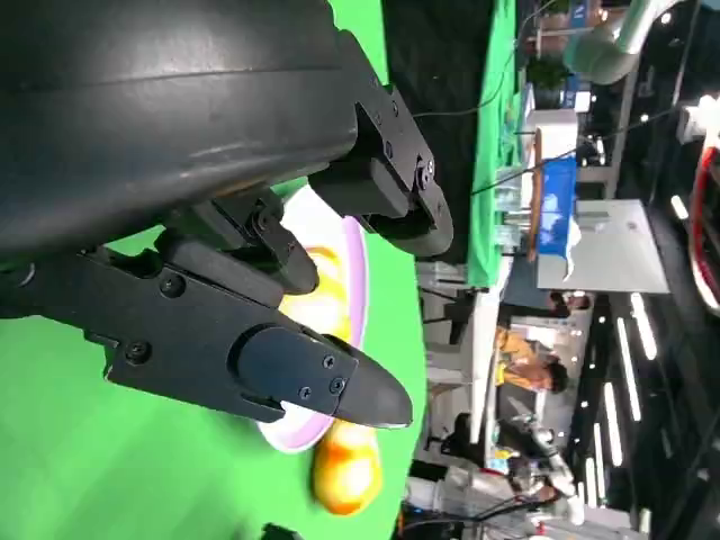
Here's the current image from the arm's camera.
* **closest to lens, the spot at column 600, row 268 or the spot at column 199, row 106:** spot at column 199, row 106
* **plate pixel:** column 358, row 282
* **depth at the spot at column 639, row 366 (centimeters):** 498
